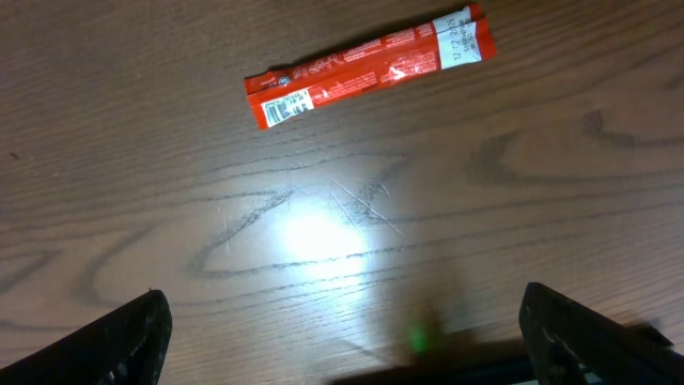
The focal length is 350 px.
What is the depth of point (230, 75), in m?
0.223
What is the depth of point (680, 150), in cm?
24.2
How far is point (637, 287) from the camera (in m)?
0.285
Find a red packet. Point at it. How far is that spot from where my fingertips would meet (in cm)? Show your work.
Where the fingertips would meet: pixel (338, 318), depth ≈ 9.5 cm
Red packet: pixel (447, 43), depth ≈ 21.1 cm
Ahead = object depth - fingertip depth = 21.1 - 9.5 = 11.6 cm
Right of the fingertips ≈ 6.6 cm
Down from the fingertips ≈ -12.5 cm
Straight-line distance = √(ahead² + right² + down²) = √(11.6² + 6.6² + (-12.5)²) = 18.3 cm
